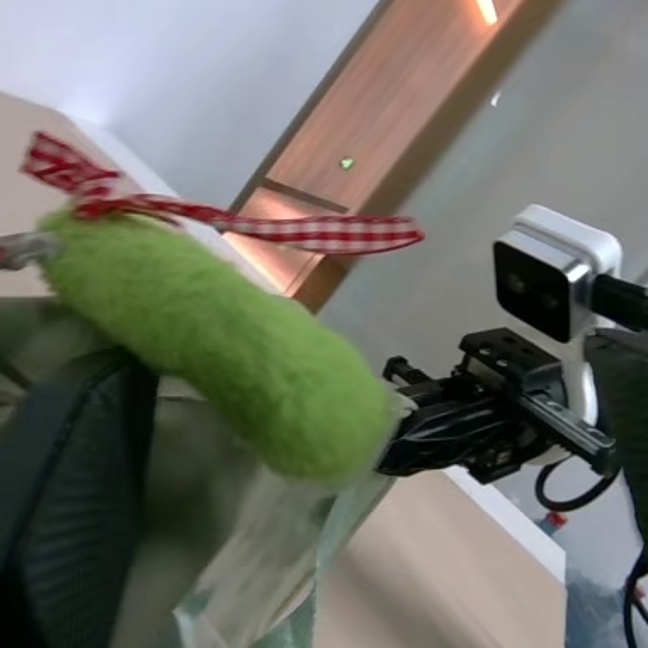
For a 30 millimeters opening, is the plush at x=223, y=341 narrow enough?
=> yes
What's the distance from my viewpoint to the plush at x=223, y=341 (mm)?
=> ~82 millimeters
